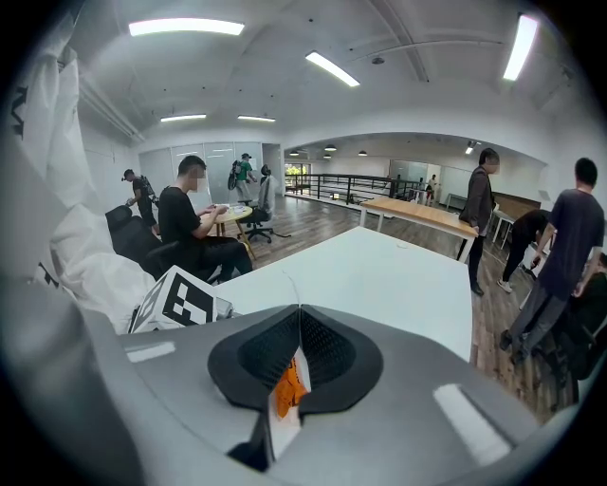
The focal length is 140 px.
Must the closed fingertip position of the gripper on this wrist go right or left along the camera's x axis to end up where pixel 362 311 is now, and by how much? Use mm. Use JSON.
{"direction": "right", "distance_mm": 153}

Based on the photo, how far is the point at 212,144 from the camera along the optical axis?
346.3 cm

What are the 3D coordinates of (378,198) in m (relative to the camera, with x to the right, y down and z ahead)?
(0.938, -0.500, 1.681)

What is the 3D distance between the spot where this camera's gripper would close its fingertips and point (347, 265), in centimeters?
43.2

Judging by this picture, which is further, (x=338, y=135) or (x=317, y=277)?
(x=338, y=135)

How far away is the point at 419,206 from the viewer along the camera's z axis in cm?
140.0

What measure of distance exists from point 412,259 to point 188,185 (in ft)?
4.45

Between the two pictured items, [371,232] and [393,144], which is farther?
[393,144]

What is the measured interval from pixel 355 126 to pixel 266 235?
3.26m

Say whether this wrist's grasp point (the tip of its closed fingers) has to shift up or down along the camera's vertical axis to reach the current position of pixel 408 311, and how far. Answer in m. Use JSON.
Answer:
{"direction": "down", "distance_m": 0.142}

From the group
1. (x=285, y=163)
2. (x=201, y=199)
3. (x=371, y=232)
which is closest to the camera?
(x=371, y=232)

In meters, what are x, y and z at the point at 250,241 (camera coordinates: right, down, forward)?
(-0.909, 0.062, 2.277)

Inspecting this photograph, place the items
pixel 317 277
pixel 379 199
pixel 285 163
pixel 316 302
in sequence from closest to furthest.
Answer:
pixel 316 302 < pixel 317 277 < pixel 379 199 < pixel 285 163

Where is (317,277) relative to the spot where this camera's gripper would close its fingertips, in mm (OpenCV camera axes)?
(44, 76, 344)

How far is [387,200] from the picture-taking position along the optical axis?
5.250 ft

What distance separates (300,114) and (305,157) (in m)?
1.53

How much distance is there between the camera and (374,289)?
394 mm

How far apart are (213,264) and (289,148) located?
497.6 centimetres

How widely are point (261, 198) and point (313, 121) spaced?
128.17 inches

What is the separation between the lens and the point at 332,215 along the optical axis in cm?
329.9

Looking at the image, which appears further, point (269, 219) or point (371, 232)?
point (269, 219)

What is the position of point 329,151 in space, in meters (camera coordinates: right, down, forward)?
(0.879, -3.185, 4.758)

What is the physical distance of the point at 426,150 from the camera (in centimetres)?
315.7

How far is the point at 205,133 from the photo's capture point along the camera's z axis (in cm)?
321.0

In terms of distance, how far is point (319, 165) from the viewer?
16.359 ft

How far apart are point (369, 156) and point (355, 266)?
5.56 metres

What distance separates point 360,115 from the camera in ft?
8.52
